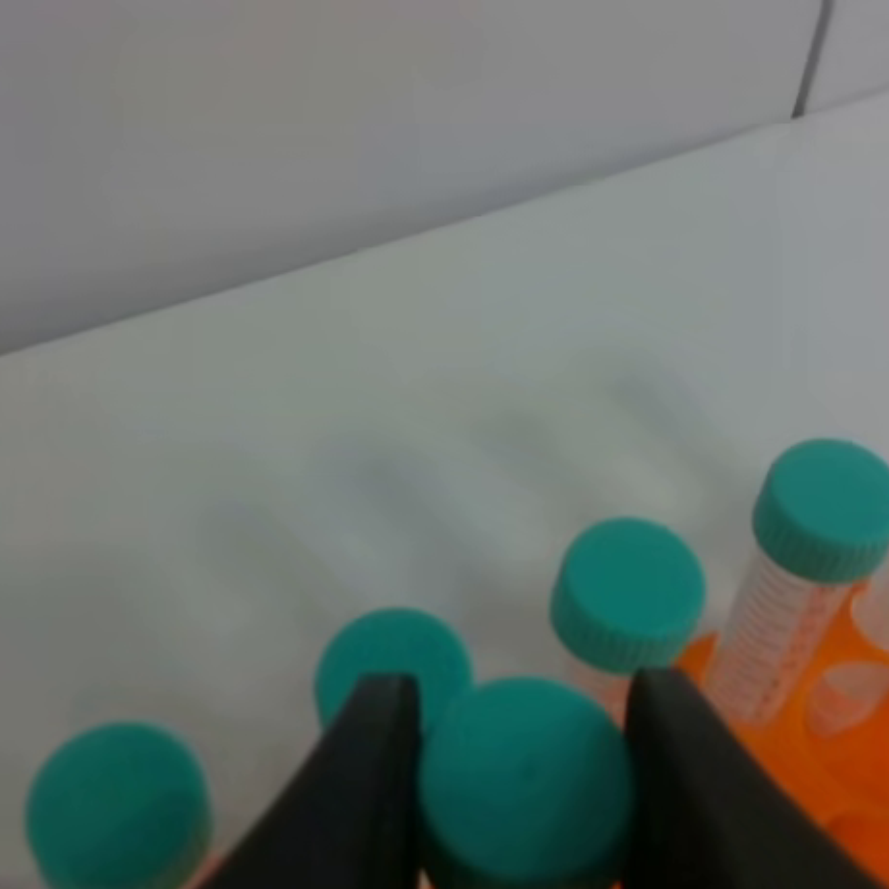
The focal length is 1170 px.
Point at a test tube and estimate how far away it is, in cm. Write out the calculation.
Pixel: (629, 588)
Edge pixels: (563, 558), (678, 654)
Apparent size = √((678 − 563)² + (654 − 558)²) = 150 px
Actual size ≈ 2.0 cm
Depth = focal length × actual size / apparent size = 1170 × 2.0 / 150 = 15.6 cm
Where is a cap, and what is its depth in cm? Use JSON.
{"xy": [118, 810], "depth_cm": 14.4}
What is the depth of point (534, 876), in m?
0.101
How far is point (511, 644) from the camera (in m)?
0.295
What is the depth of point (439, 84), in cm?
35.3
